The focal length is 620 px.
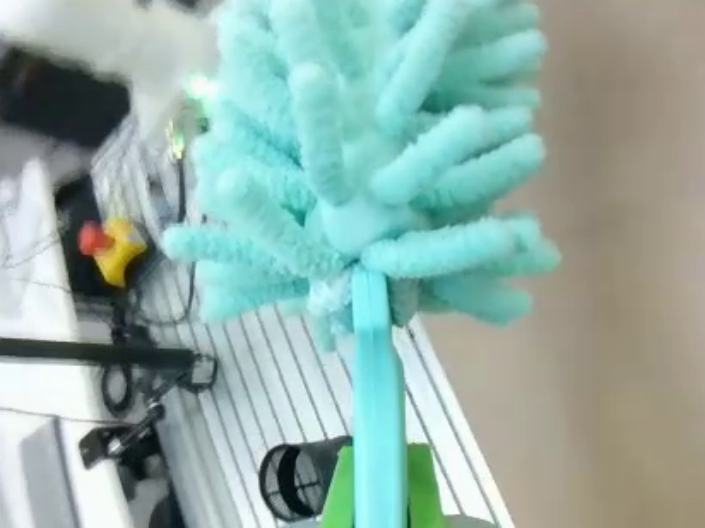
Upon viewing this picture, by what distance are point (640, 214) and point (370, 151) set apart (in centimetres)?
32.2

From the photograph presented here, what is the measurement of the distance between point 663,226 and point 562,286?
8.2 cm

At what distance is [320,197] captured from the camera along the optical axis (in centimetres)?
12.2

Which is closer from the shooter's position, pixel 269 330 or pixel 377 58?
pixel 377 58

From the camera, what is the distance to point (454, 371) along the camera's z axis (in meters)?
0.45

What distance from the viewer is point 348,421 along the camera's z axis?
658 millimetres

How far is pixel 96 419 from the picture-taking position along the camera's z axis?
2.524 ft

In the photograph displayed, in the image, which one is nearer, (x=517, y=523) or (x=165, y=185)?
(x=517, y=523)

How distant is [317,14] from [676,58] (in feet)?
1.20

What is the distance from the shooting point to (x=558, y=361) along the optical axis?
0.40m

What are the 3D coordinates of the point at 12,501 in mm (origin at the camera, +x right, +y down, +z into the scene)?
(-576, 388, 874)

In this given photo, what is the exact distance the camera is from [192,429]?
78.9cm

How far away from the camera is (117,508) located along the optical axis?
716mm

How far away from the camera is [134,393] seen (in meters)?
0.80

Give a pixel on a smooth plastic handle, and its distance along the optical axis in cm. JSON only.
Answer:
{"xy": [380, 395], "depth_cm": 11.4}

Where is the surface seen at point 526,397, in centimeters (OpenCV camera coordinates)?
(12.1, 9.1, 41.0)

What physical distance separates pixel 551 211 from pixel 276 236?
337 millimetres

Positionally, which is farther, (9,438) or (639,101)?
(9,438)
